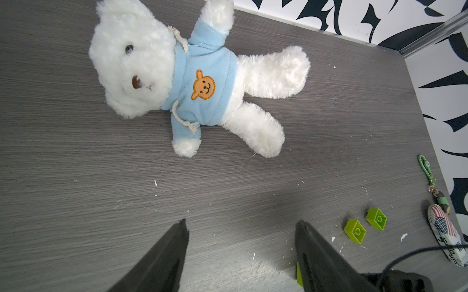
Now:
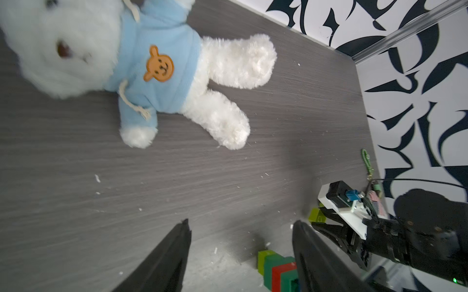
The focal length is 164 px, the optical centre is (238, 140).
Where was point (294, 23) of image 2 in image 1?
[327, 26]
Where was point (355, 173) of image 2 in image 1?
[411, 183]
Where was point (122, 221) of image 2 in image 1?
[174, 220]
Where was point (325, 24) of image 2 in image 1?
[363, 21]
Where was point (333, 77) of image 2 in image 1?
[376, 75]
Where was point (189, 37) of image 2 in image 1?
[227, 57]
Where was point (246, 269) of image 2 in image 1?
[285, 278]
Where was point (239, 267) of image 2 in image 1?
[277, 275]
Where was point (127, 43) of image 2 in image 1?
[178, 71]
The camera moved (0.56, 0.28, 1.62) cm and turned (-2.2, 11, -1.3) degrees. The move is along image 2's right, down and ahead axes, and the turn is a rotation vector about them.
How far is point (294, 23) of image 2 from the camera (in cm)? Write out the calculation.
Same point in image 1: (327, 26)
Lens distortion: small, but non-square pixels can throw off triangulation
Estimated depth ≈ 53.7 cm
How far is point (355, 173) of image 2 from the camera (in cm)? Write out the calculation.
Same point in image 1: (411, 183)
Lens distortion: small
Without the rotation = (411, 183) rotated by (2.2, -11, 1.3) degrees = (353, 173)
Parallax in x = 353 - 355 = -2 px, too small to triangulate
Estimated depth ≈ 55.2 cm
